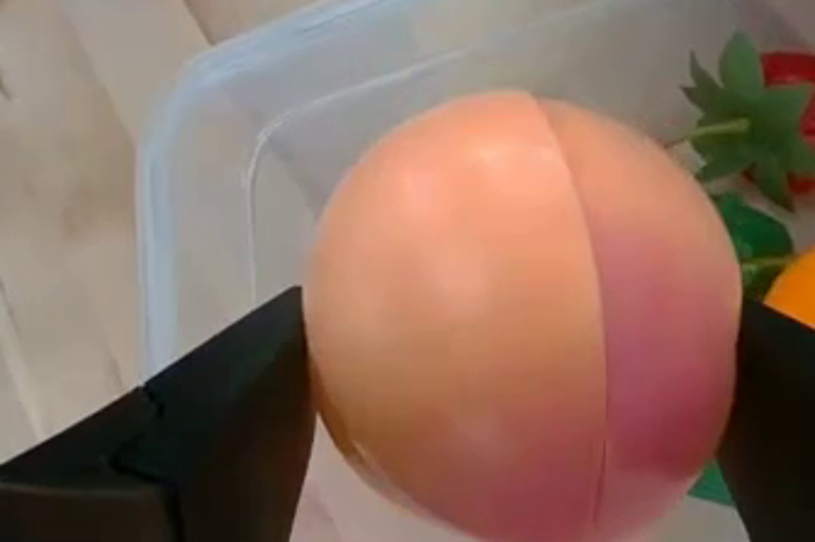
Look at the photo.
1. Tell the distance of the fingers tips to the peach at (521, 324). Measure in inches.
Distance is 1.3 inches.
